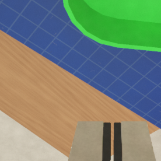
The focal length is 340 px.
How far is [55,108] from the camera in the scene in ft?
1.38

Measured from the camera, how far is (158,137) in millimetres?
1513

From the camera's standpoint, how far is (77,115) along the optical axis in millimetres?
426

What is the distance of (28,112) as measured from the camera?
42.8cm

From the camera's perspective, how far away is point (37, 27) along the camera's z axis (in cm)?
34.7

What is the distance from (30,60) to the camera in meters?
0.38
